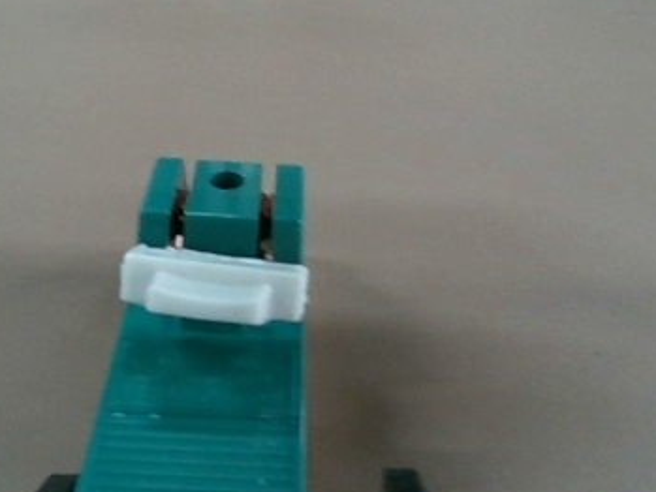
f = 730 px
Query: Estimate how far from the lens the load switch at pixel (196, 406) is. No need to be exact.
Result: 14 cm.
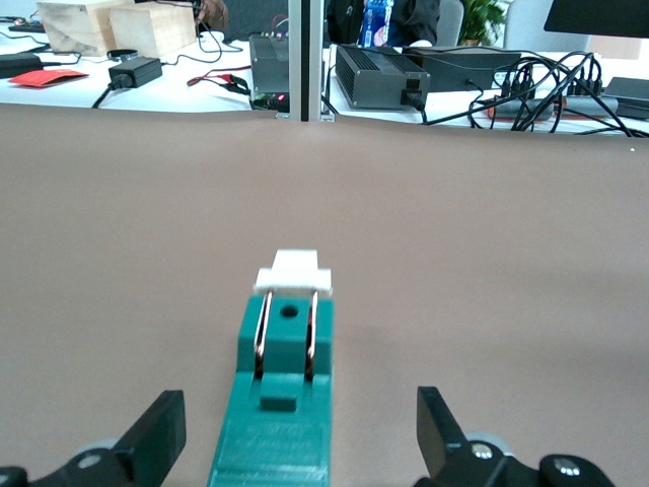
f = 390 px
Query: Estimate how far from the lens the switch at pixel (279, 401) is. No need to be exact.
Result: 15 cm.
